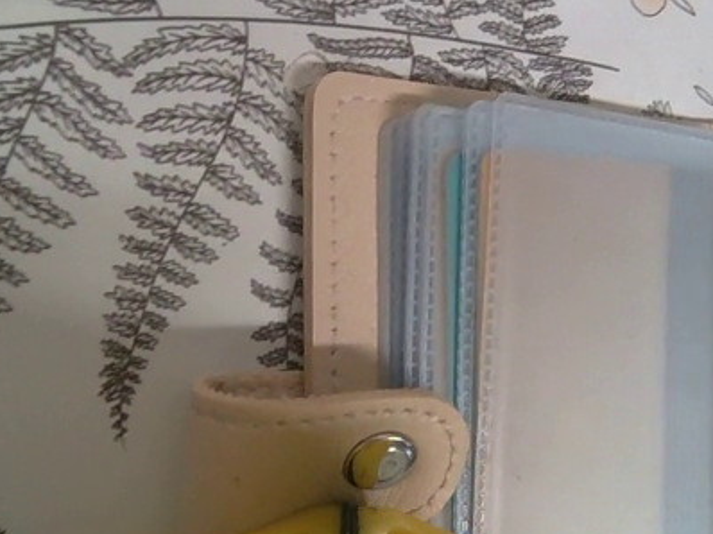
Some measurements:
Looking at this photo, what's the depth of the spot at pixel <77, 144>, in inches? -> That's 3.4 in.
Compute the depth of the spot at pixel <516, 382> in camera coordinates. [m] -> Around 0.098 m.
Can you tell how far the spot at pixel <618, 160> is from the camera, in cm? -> Depth: 10.5 cm.
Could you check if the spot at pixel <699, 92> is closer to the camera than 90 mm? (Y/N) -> N
